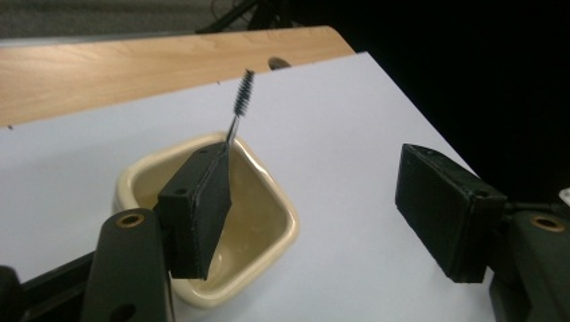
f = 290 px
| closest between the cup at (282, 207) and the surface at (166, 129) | The cup at (282, 207). |
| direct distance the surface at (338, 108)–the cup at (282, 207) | 31.4cm. |
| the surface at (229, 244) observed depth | 23.8cm. |
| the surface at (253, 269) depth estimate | 14.6cm. |
